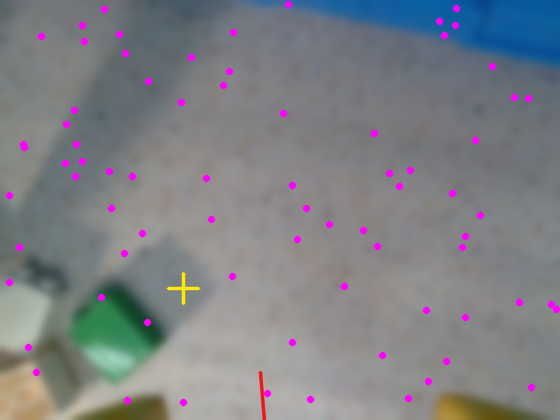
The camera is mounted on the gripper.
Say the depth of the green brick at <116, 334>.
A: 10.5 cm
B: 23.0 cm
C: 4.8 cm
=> B
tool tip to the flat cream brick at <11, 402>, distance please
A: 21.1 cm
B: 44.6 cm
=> A
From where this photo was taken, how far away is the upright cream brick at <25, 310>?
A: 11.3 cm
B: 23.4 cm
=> B
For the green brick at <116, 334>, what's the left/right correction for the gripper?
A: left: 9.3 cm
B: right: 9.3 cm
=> A
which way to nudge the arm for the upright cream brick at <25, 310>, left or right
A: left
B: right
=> A
